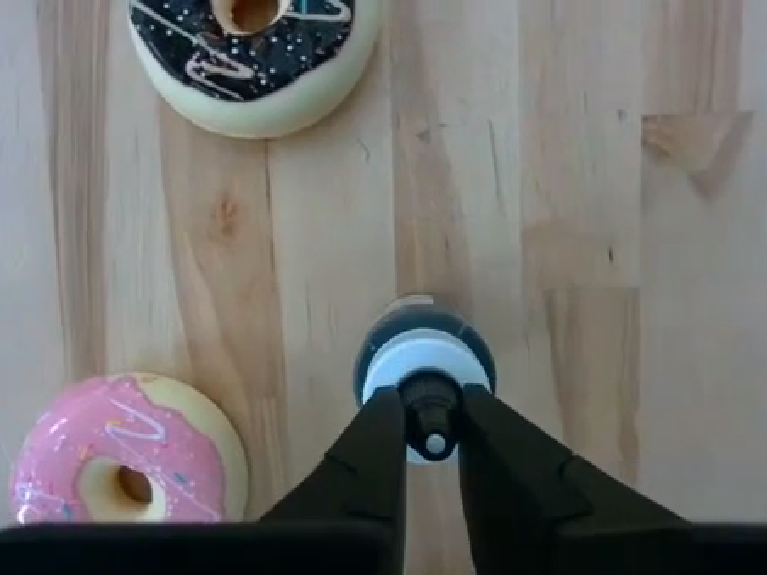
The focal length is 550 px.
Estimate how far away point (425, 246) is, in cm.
20.2
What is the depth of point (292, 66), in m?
0.169
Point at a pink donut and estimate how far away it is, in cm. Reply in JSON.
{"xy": [124, 472], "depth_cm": 19.9}
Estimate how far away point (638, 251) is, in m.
0.199
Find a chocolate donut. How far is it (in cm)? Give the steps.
Position in the image: (253, 51)
Edge pixels: (143, 69), (365, 69)
Span in pixels = 365 - 143 = 222 px
Physical span ~ 7.1 cm
Distance = focal length * physical span / span in pixels = 550 * 7.1 / 222 = 17.6 cm
